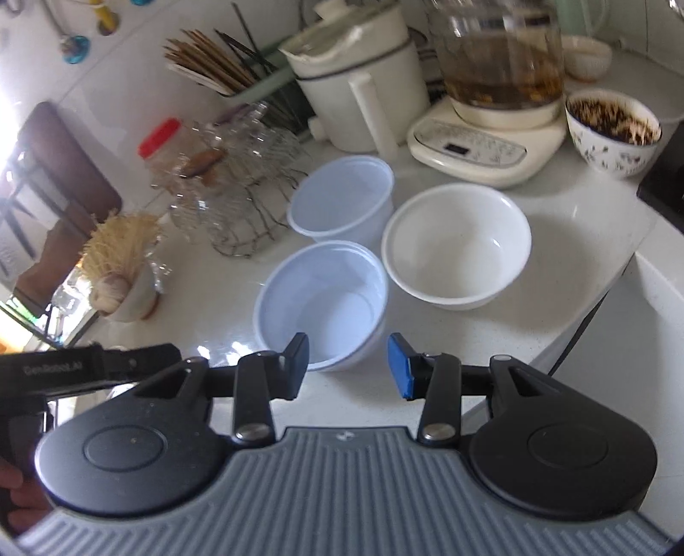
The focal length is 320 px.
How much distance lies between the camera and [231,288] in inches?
14.38

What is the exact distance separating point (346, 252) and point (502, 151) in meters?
0.192

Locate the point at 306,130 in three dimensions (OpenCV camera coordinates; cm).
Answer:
(-7.0, -23.1, 50.5)

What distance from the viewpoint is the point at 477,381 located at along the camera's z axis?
84 mm

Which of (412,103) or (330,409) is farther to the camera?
(412,103)

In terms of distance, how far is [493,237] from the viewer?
25.5 centimetres

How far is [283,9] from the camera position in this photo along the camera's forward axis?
428mm

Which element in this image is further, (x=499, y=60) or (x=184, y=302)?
(x=184, y=302)

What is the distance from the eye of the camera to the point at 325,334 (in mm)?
281

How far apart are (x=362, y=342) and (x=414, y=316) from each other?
0.067 metres

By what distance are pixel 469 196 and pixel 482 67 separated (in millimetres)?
145

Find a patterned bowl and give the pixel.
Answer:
(611,128)

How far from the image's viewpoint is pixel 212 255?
424 mm

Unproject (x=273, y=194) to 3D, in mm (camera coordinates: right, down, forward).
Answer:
(-97, -94, 405)

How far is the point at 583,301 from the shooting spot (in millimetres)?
204

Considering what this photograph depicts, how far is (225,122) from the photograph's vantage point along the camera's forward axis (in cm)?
37.5

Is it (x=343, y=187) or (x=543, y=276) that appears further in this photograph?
(x=343, y=187)

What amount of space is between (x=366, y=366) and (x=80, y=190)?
56.2 centimetres

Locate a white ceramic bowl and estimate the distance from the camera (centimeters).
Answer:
[458, 244], 27.6 centimeters
